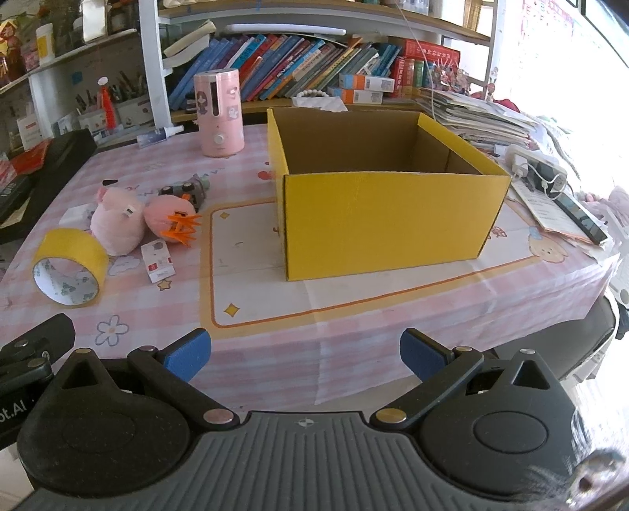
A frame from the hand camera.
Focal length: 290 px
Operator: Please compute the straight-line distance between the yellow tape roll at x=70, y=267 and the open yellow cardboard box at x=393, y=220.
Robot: 39.6 centimetres.
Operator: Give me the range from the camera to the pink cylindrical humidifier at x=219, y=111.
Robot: 44.9 centimetres.
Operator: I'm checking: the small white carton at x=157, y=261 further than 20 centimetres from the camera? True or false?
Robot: True.
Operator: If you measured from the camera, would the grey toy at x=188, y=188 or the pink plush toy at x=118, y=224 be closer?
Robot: The pink plush toy.
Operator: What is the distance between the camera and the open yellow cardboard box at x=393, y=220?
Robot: 26.4 centimetres.
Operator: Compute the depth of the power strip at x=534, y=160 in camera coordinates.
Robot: 48.4 centimetres.
